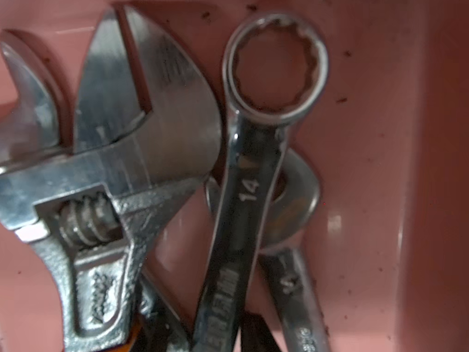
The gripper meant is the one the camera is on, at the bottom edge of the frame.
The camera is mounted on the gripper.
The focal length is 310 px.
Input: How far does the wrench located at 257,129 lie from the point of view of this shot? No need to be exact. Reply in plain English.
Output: The distance between the lens and the wrench located at 257,129 is 3 inches.
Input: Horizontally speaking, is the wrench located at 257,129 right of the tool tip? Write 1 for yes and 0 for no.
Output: 1
